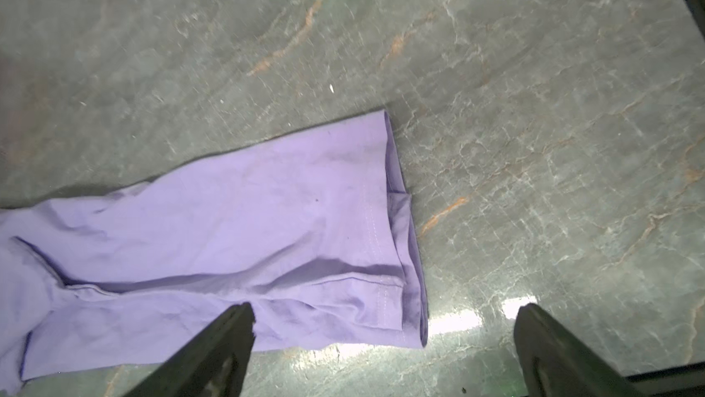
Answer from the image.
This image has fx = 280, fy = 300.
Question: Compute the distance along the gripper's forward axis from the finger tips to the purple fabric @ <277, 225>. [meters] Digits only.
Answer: 0.175

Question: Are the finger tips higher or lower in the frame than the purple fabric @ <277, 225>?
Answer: lower

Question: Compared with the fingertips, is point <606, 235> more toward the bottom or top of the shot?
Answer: top

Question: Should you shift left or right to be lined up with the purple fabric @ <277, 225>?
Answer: left

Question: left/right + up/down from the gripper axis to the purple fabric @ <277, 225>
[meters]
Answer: left: 0.116, then down: 0.104

